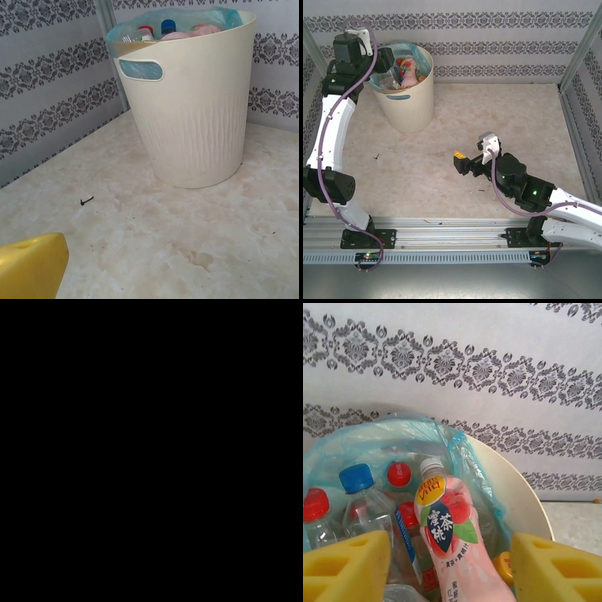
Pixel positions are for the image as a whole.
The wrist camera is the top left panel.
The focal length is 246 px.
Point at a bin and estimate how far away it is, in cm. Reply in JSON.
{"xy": [192, 106], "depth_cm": 39.0}
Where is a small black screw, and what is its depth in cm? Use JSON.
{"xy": [84, 202], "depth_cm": 51.9}
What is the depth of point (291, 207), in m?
0.449
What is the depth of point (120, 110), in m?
0.935
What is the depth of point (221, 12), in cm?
48.9
